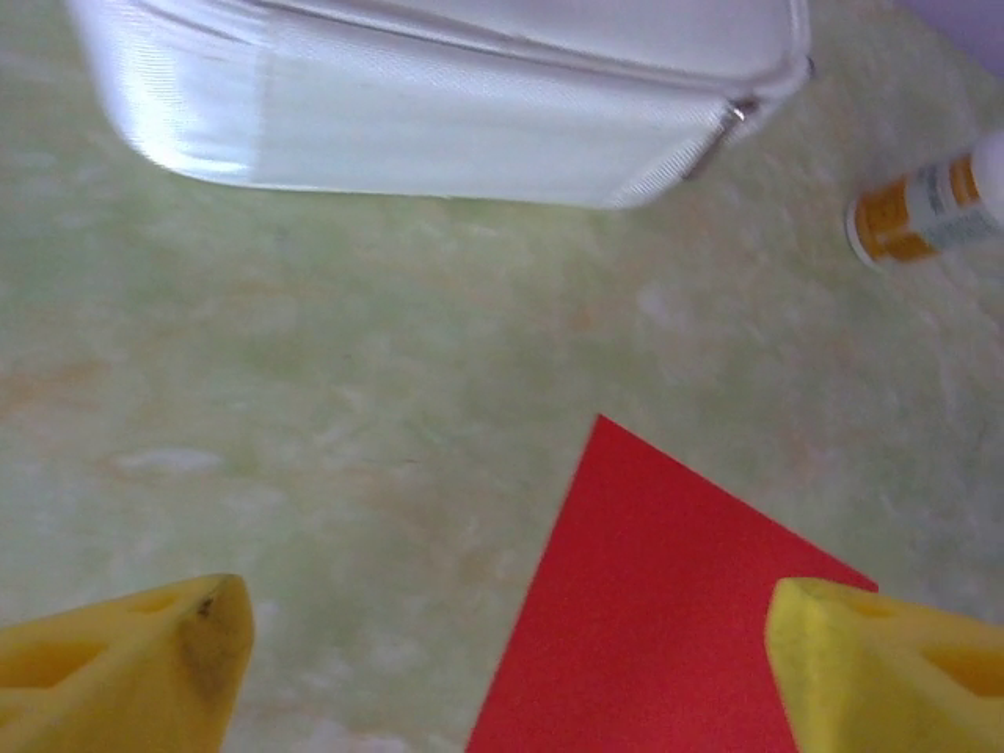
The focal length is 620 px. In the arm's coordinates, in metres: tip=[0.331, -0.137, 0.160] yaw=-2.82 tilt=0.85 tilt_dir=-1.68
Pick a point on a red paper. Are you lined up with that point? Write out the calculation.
Red paper: pixel (636, 654)
Spot straight below the gripper: (336, 543)
Offset right in the picture ≈ 0.131 m
Offset up in the picture ≈ -0.047 m
Picture right, in the arm's axes = (cos(yaw), sin(yaw)) = (cos(-2.82), sin(-2.82)) = (-0.949, -0.316)
Picture up, in the arm's axes = (-sin(yaw), cos(yaw)) = (0.316, -0.949)
Move = offset right × picture right + offset up × picture up = 0.131 × (-0.949, -0.316) + (-0.047) × (0.316, -0.949) = (-0.139, 0.003) m
New position = tip + move = (0.331, -0.137) + (-0.139, 0.003) = (0.192, -0.134) m
Distance to move = √((-0.139)² + 0.003²) = 0.139 m
Lined up (within 0.02 m)? 0.139 ≥ 0.02, so no
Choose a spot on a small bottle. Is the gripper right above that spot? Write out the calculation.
Small bottle: pixel (943, 207)
Spot straight below the gripper: (336, 543)
Offset right in the picture ≈ 0.294 m
Offset up in the picture ≈ 0.176 m
Picture right, in the arm's axes = (cos(yaw), sin(yaw)) = (cos(-2.82), sin(-2.82)) = (-0.949, -0.316)
Picture up, in the arm's axes = (-sin(yaw), cos(yaw)) = (0.316, -0.949)
Move = offset right × picture right + offset up × picture up = 0.294 × (-0.949, -0.316) + 0.176 × (0.316, -0.949) = (-0.223, -0.260) m
New position = tip + move = (0.331, -0.137) + (-0.223, -0.260) = (0.108, -0.397) m
Distance to move = √((-0.223)² + (-0.260)²) = 0.343 m
Lined up (within 0.02 m)? 0.343 ≥ 0.02, so no
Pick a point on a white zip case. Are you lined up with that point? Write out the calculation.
White zip case: pixel (587, 102)
Spot straight below the gripper: (336, 543)
Offset right in the picture ≈ 0.055 m
Offset up in the picture ≈ 0.144 m
Picture right, in the arm's axes = (cos(yaw), sin(yaw)) = (cos(-2.82), sin(-2.82)) = (-0.949, -0.316)
Picture up, in the arm's axes = (-sin(yaw), cos(yaw)) = (0.316, -0.949)
Move = offset right × picture right + offset up × picture up = 0.055 × (-0.949, -0.316) + 0.144 × (0.316, -0.949) = (-0.007, -0.154) m
New position = tip + move = (0.331, -0.137) + (-0.007, -0.154) = (0.324, -0.291) m
Distance to move = √((-0.007)² + (-0.154)²) = 0.154 m
Lined up (within 0.02 m)? 0.154 ≥ 0.02, so no
